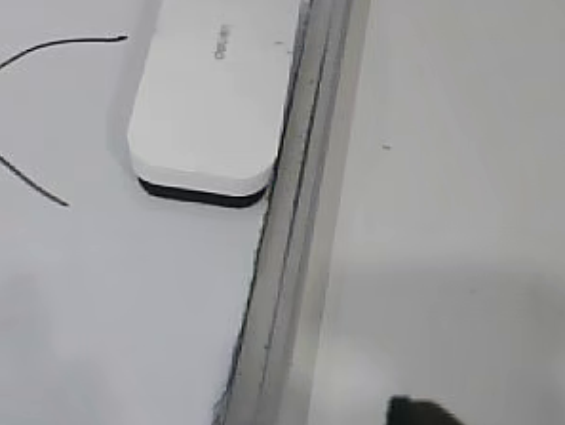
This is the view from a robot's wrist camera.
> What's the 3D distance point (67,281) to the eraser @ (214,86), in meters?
0.102
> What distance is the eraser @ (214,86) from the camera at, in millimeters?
392
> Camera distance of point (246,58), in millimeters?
404
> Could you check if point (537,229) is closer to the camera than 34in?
yes
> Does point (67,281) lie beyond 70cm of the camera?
no
